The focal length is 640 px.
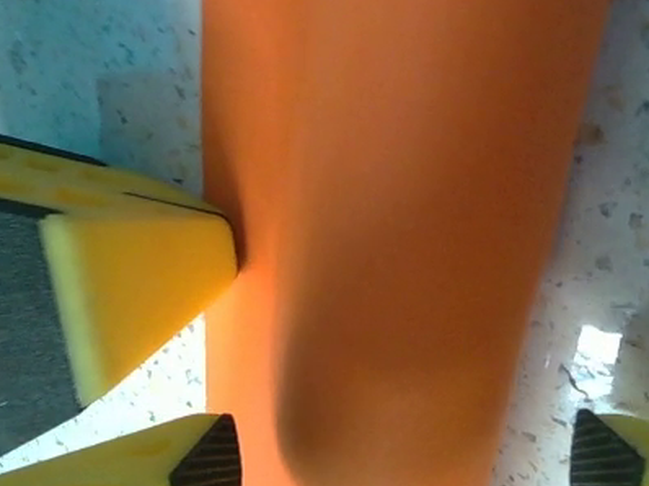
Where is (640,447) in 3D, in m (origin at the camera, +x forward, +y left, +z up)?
(0.072, -0.037, -0.024)

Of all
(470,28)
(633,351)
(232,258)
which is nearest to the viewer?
(470,28)

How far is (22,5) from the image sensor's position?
16.5 cm

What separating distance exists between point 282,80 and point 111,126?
0.194 feet

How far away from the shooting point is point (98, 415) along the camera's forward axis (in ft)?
0.680

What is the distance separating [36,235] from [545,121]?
3.13 inches

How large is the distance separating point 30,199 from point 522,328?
0.275ft

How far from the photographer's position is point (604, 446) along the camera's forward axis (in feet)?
0.253

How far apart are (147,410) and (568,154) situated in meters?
0.145

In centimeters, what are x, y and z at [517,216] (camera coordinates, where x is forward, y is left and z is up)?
(8.4, -2.6, 0.4)

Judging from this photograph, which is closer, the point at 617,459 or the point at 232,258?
the point at 617,459

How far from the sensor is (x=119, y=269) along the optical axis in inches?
4.49

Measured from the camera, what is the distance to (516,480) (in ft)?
0.378

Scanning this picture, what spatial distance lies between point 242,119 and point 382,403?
6.2 cm

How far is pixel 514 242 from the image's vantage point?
0.283 feet

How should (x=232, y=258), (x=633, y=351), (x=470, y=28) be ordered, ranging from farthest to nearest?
(x=232, y=258)
(x=633, y=351)
(x=470, y=28)

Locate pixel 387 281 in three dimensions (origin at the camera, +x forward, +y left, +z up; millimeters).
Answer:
(92, -9, -5)

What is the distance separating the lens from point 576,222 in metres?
0.093

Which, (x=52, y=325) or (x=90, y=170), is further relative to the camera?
(x=90, y=170)

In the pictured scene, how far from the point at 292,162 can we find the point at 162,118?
0.046 metres

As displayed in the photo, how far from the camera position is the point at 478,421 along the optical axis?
0.103m

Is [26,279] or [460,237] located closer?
[460,237]

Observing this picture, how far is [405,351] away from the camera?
0.310 feet
